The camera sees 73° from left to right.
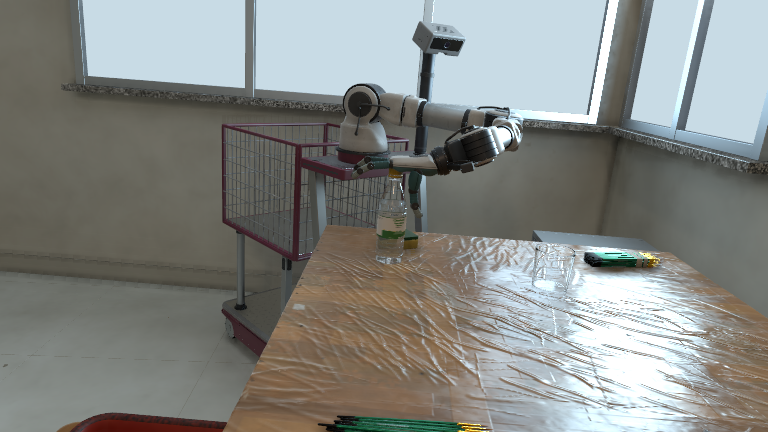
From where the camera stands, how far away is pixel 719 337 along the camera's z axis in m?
0.941

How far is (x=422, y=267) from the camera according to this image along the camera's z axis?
3.845ft

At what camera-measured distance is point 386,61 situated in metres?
2.350

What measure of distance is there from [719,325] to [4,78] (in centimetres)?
294.7

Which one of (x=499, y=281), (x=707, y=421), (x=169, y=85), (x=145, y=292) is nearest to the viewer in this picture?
(x=707, y=421)

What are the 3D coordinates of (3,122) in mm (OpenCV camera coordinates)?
(-1826, -449, 2495)

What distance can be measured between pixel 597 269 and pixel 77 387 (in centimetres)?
174.5

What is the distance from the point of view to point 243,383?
75.14 inches

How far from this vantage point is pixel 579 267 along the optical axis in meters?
1.251

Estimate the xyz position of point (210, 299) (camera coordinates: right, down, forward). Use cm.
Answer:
(-85.3, 41.0, 255.5)

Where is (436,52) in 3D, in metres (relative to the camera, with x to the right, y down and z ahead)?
(0.173, -0.540, 1.717)

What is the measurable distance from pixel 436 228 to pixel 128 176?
1530 millimetres

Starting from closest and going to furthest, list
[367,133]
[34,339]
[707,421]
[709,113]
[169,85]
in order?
1. [707,421]
2. [367,133]
3. [709,113]
4. [34,339]
5. [169,85]

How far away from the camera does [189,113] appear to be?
245.2cm

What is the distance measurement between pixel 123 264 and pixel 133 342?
2.206ft

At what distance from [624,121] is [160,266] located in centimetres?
232.6

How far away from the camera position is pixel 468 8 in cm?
227.9

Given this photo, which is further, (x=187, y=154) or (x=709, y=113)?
(x=187, y=154)

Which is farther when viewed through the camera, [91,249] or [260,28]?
[91,249]

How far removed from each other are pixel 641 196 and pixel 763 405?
154.0cm

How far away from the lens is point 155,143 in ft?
8.187

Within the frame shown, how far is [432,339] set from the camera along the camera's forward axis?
2.805 ft

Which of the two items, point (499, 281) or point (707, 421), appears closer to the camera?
point (707, 421)
